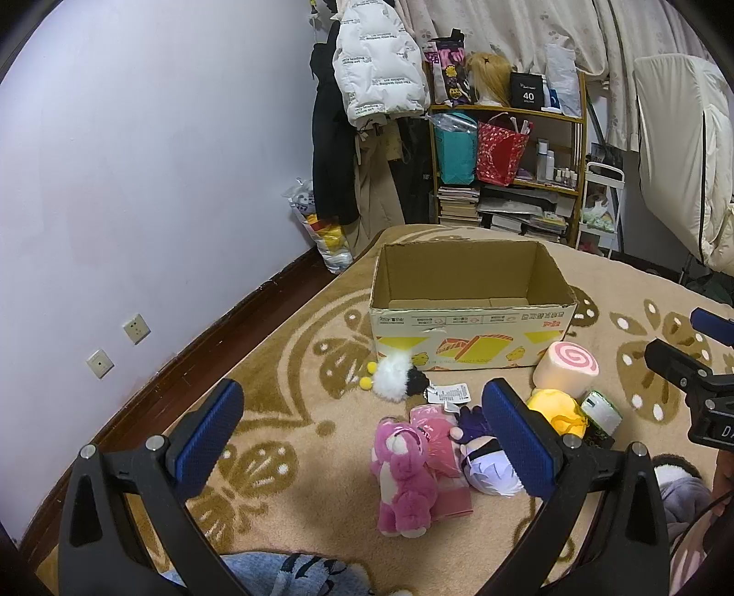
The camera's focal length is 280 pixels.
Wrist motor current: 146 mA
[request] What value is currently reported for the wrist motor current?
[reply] The reported wrist motor current is 146 mA.
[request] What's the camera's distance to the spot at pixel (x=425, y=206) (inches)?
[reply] Roughly 51.5 inches
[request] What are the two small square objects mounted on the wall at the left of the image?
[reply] Electrical wall outlets
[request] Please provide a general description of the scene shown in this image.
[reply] Black gripper fingers with blue pads extend over a tan, patterned blanket on which an open cardboard box and an assortment of plush toys and other small items rest. Behind the blanket, garments hang near the corner of the room beside a shelf filled with bags, bottles and stacks of papers or books. A plain wall occupies the left side of the view.
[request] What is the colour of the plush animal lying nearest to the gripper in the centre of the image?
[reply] The plush animal is pink.
